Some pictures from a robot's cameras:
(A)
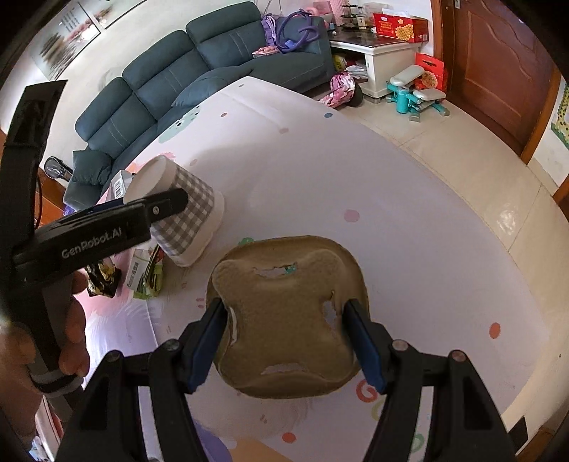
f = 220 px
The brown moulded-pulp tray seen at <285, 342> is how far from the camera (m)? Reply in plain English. It's 0.085 metres away.
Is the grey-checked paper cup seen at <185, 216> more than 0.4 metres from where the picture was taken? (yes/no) No.
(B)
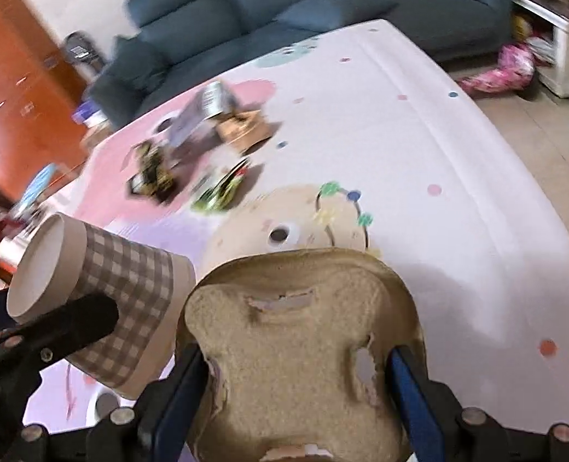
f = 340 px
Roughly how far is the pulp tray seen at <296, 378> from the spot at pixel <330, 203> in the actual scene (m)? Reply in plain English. My estimate is 0.212 metres.
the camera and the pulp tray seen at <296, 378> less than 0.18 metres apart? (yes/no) Yes.
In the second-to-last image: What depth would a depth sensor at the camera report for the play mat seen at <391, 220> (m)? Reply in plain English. It's about 0.153 metres away.
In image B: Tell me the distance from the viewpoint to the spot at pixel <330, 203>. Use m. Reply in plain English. The camera is 0.281 metres from the spot at pixel <330, 203>.
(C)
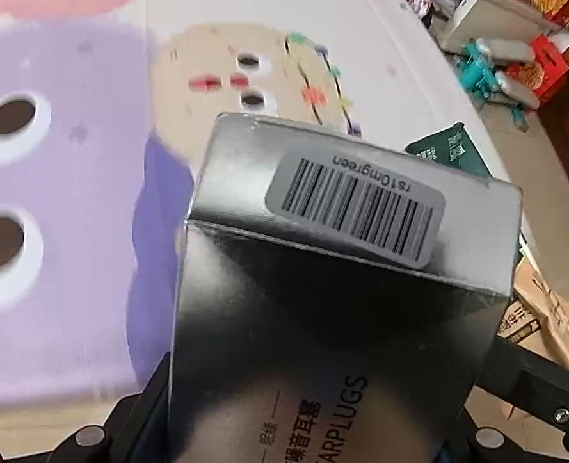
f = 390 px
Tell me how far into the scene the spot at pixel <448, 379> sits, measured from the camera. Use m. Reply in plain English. Maybe 0.061 metres.
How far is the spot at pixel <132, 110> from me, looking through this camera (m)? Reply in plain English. Close to 0.249 metres.
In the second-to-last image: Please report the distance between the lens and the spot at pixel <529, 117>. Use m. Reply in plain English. The depth is 1.037 metres.
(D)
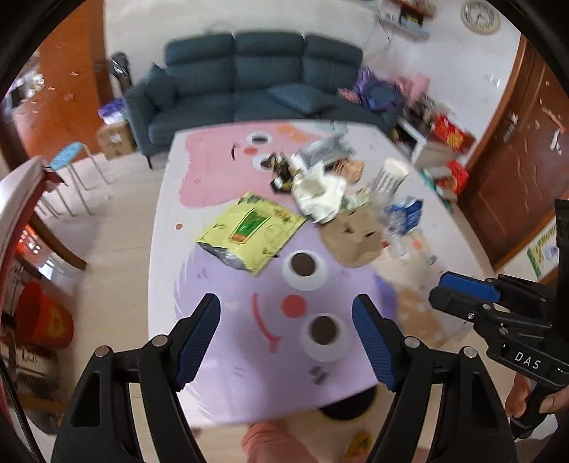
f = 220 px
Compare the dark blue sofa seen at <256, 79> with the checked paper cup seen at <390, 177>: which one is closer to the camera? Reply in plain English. Should be the checked paper cup.
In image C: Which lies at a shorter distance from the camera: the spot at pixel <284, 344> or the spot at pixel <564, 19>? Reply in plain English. The spot at pixel <284, 344> is closest.
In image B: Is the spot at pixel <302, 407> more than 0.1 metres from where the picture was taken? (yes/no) No.
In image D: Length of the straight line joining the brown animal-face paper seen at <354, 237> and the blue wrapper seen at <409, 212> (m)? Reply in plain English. roughly 0.139 metres
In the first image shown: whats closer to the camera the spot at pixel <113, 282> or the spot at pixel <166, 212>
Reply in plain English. The spot at pixel <166, 212> sits closer.
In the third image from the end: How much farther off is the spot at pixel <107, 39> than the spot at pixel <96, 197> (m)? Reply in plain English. by 1.287 metres
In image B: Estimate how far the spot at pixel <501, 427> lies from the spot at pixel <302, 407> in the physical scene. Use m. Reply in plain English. It comes to 0.053 metres.
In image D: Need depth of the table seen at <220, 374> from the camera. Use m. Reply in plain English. 0.216 metres or so.
